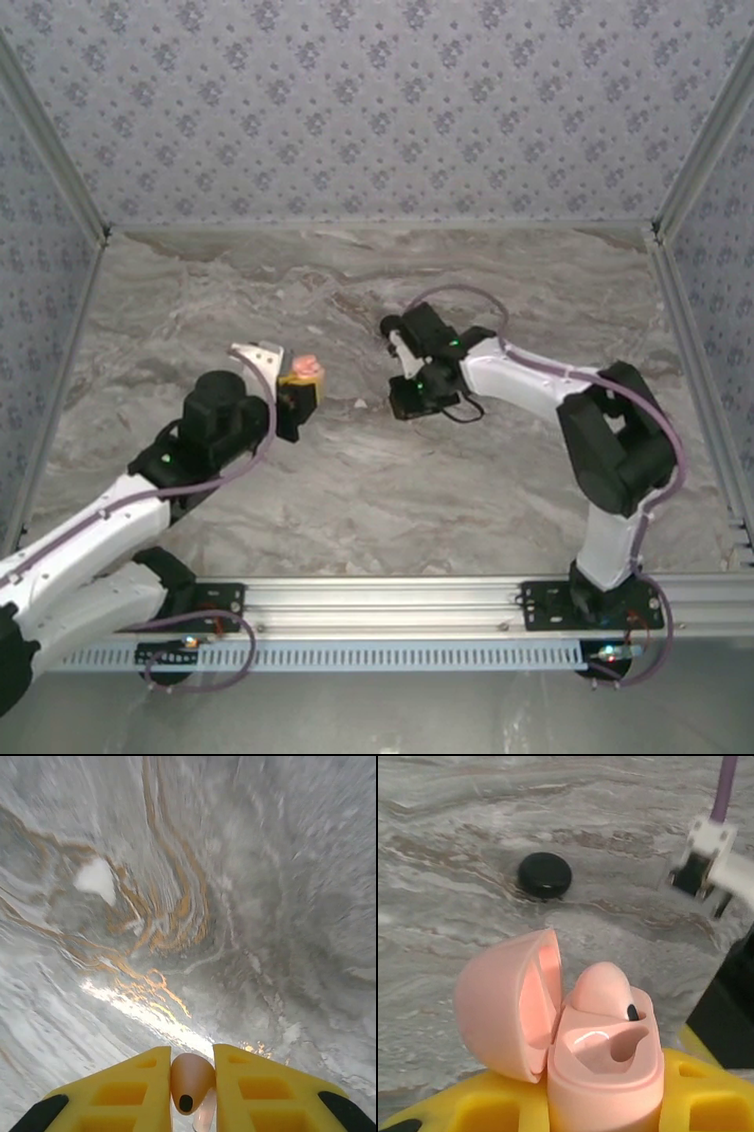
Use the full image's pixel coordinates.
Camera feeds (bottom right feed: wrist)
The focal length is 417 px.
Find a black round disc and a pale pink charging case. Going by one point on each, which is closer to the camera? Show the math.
Black round disc: pixel (545, 874), depth ≈ 37.1 cm
Pale pink charging case: pixel (602, 1090), depth ≈ 6.3 cm
Comparison: 6.3 < 37.1
Answer: pale pink charging case
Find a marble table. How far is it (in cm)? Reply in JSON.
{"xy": [380, 879], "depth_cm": 34.1}
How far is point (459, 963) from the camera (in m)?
0.311
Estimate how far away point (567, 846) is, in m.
0.432
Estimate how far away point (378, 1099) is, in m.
0.240
